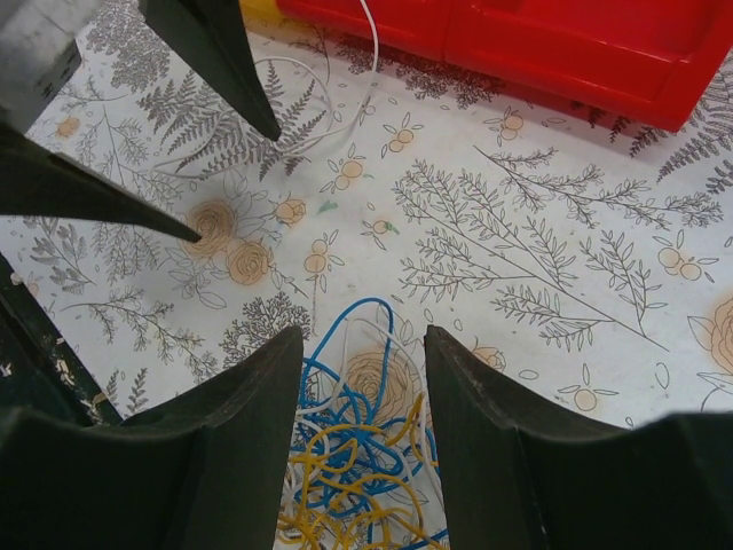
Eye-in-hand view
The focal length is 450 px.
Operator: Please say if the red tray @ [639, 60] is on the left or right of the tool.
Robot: right
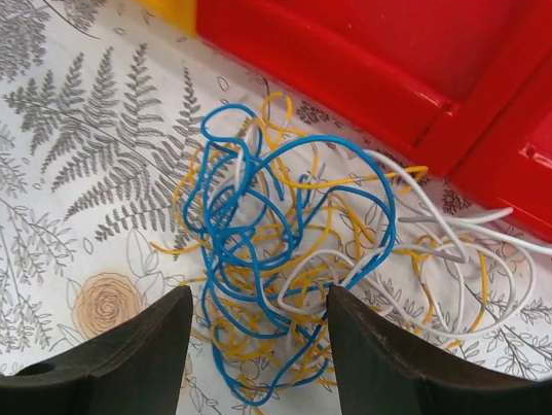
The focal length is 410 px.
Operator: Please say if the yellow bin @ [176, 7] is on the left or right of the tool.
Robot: left
